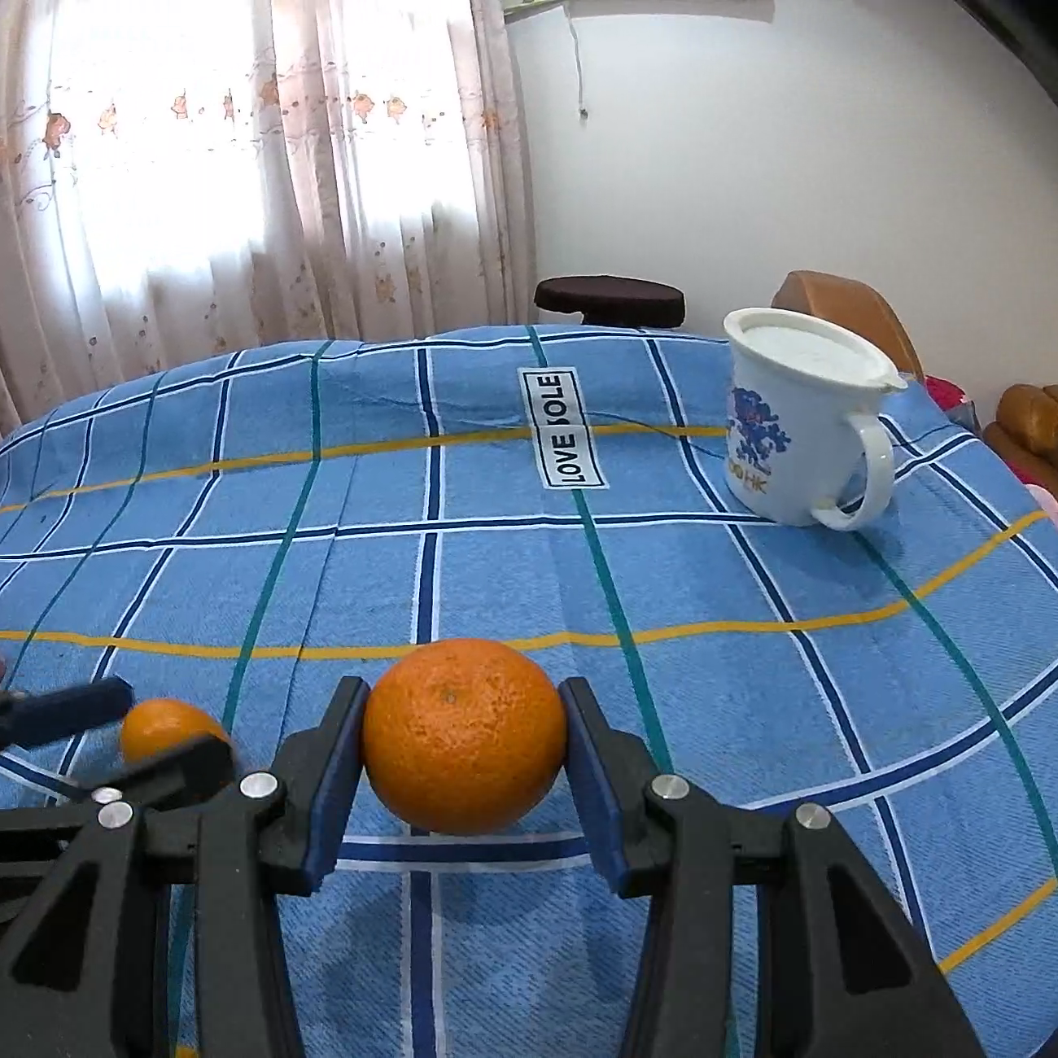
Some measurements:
Of the large orange at <465, 725> and the smaller orange at <158, 725>, the one in front from the camera's view is the large orange.
The depth at the white mug is 0.171 meters.
The breadth of the large orange at <465, 725> is about 0.043 meters.
The segment joining the white mug at <809, 383> and the large orange at <465, 725> has a length of 0.204 meters.
